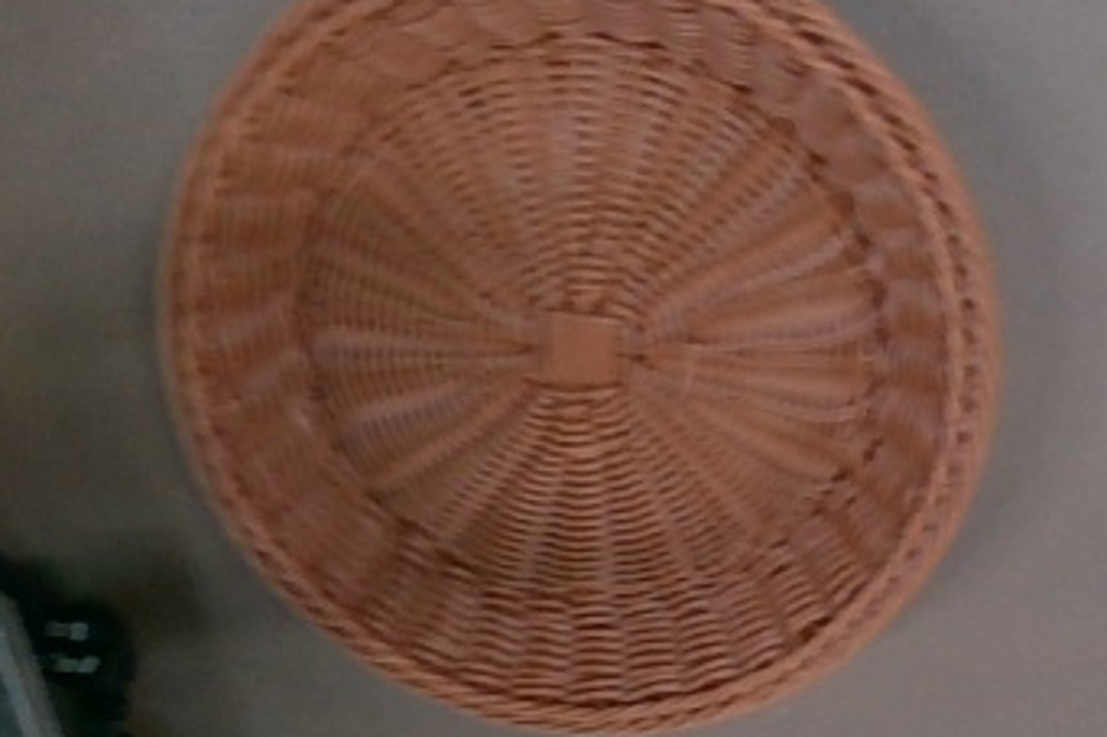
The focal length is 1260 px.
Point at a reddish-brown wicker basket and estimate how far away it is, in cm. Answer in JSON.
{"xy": [582, 313], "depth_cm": 47.2}
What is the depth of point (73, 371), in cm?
50.8
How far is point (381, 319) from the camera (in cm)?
47.8
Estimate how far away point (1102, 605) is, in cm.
52.7
